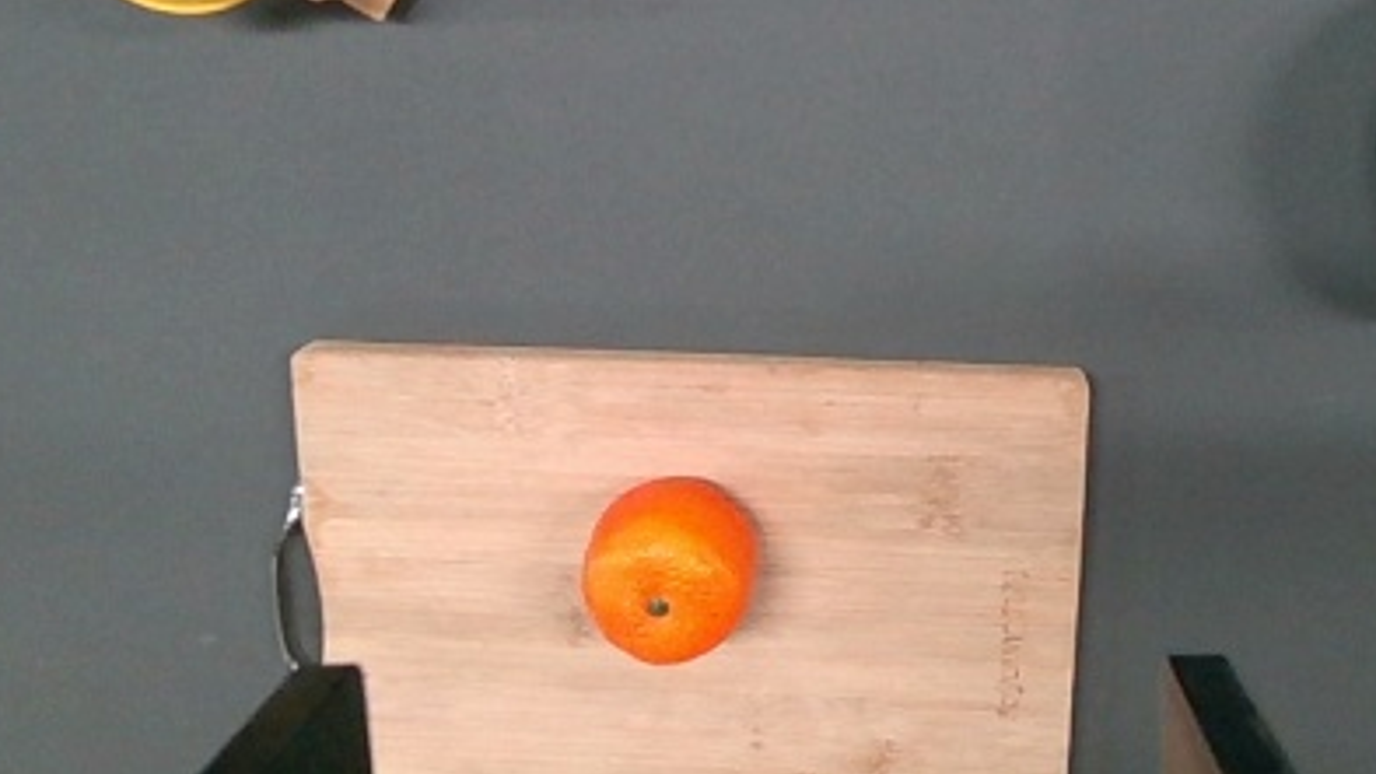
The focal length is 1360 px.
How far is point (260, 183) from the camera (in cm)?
56.5
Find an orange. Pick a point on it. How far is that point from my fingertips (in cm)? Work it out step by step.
Where the fingertips would meet: at (772, 748), depth ≈ 16.4 cm
Orange: at (670, 569), depth ≈ 51.7 cm
Forward = object depth − fingertip depth = 51.7 − 16.4 = 35.3 cm
Right of the fingertips ≈ -6.1 cm
Down from the fingertips ≈ 6.5 cm
Straight-line distance = √(forward² + right² + down²) = √(35.3² + (-6.1)² + 6.5²) = 36.4 cm
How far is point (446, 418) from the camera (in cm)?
56.8
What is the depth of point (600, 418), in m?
0.563
